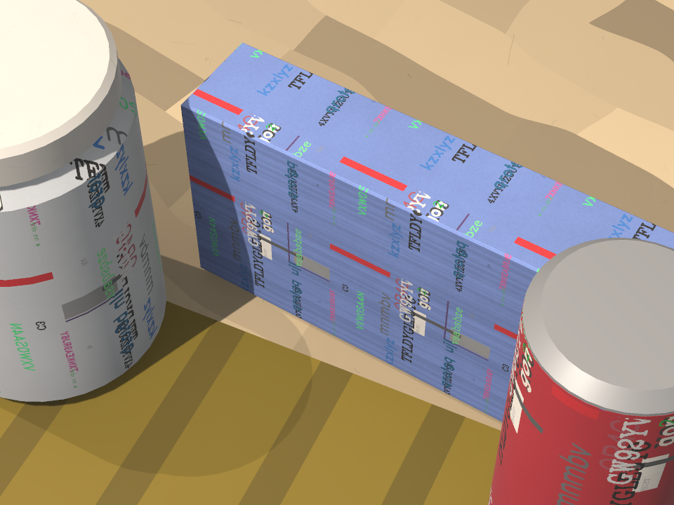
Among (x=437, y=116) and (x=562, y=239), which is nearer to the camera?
(x=562, y=239)

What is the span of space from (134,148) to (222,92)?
0.042m

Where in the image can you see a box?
(378, 221)

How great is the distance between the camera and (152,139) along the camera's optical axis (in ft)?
1.828

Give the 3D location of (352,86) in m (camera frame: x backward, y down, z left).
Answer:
(-0.576, -0.069, -0.006)

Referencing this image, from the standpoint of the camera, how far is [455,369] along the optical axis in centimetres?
46.6

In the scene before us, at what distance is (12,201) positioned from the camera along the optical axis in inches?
15.55

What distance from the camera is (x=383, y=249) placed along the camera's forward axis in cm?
44.1

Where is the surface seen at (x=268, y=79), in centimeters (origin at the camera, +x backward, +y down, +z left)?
(-45.5, -5.6, 2.2)

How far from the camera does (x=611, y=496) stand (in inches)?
13.87

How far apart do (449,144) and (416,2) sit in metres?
0.188

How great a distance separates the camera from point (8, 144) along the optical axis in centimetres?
38.4

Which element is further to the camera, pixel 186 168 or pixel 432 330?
pixel 186 168

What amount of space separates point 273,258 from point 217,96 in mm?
63

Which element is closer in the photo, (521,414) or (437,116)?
(521,414)

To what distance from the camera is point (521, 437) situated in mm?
360

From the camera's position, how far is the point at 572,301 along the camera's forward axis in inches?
13.29

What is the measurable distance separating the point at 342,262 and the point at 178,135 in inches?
5.11
